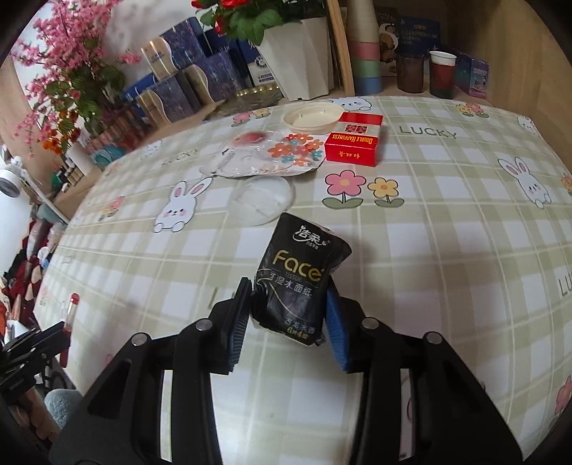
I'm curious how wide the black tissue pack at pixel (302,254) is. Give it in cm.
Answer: 3.7
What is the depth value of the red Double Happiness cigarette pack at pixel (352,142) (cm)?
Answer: 21.5
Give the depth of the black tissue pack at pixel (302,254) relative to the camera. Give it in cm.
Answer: 11.5
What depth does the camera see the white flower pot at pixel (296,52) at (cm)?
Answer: 33.0
